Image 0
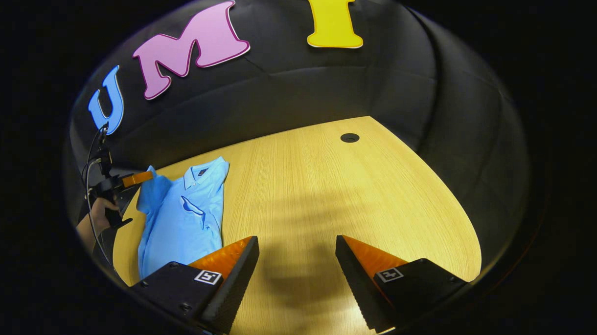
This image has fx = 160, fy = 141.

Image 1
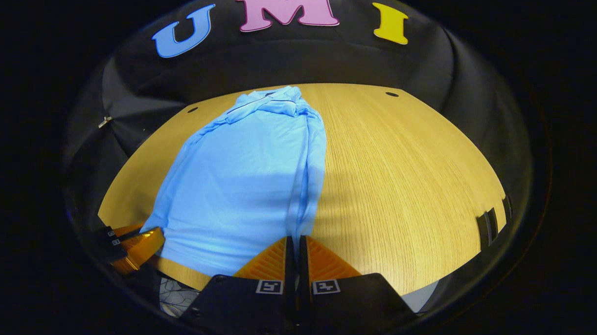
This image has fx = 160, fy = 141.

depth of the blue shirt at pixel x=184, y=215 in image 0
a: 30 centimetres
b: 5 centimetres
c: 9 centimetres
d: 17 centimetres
a
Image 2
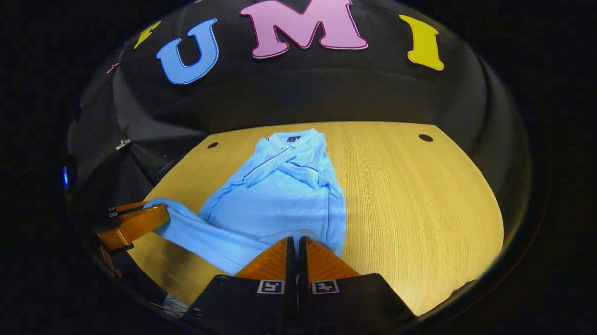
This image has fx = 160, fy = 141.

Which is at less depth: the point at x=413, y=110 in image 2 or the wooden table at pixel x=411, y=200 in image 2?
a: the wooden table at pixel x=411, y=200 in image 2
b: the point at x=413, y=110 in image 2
a
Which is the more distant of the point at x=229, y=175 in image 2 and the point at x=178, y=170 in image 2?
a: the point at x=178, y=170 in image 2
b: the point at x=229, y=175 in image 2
a
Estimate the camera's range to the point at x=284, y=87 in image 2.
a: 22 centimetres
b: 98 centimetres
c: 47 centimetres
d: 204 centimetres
c
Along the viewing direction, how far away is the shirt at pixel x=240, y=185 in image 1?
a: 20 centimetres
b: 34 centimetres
a
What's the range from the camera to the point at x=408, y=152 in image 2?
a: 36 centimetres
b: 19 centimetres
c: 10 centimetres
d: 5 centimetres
a
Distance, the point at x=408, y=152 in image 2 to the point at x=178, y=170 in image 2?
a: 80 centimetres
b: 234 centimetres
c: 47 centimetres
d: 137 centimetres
a
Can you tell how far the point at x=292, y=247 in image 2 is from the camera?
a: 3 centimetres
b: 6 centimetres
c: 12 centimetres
c
